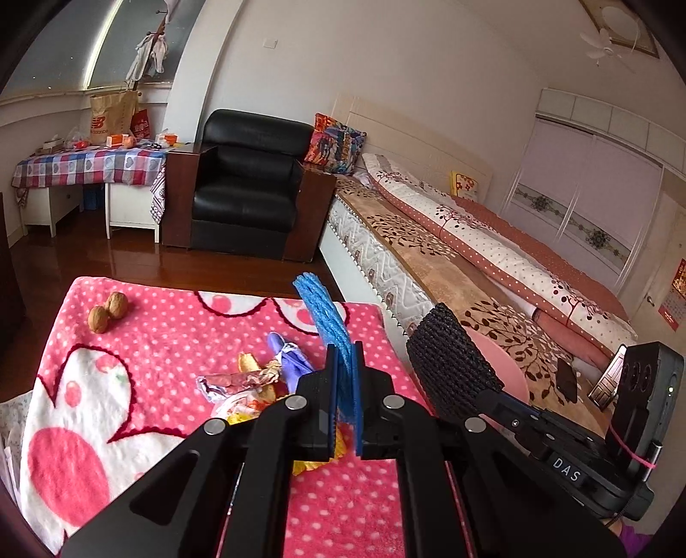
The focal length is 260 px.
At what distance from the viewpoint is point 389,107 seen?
174.1 cm

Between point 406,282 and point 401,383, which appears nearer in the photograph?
point 401,383

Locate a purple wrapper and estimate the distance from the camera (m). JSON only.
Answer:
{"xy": [287, 356], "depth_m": 0.295}

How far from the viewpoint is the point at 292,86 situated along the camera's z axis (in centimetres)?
148.5

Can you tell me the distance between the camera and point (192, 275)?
1.144 meters

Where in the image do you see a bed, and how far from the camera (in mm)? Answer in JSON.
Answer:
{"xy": [472, 249], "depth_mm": 852}

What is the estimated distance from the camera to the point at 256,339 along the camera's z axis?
33.3 centimetres

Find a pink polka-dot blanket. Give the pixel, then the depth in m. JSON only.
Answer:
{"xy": [343, 507], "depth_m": 0.182}

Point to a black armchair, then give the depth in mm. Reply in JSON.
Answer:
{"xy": [247, 189], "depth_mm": 1298}

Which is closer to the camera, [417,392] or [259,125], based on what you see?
[417,392]

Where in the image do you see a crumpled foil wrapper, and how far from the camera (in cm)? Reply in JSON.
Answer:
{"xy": [232, 380], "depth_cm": 23.5}

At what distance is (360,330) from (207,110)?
6.225 ft

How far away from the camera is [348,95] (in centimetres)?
156.9

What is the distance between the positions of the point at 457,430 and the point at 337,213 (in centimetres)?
135.4

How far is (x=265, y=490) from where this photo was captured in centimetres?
4.3

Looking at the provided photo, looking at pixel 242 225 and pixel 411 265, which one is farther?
pixel 242 225

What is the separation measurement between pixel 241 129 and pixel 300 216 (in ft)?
2.593

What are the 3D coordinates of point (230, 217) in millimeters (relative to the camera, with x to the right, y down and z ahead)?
(-573, -331, 1223)

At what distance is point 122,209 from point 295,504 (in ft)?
5.256

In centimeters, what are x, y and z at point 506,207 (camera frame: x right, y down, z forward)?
(195.7, -91.2, 265.8)

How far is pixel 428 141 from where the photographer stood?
6.301 feet

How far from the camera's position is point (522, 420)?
0.129m

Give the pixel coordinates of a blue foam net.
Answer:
(324, 318)
